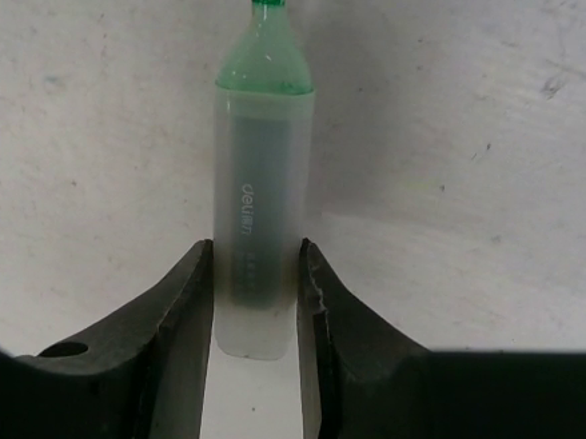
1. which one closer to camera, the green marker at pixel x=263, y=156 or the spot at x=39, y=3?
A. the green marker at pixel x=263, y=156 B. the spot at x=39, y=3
A
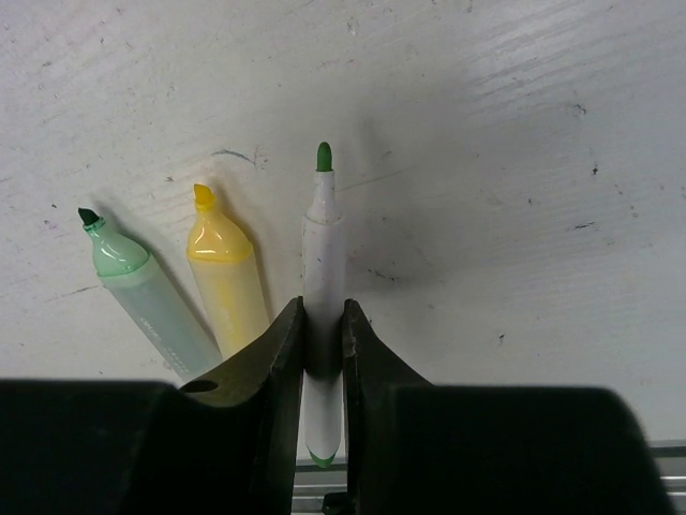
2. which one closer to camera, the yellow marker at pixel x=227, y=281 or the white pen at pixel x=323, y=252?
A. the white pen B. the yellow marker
A
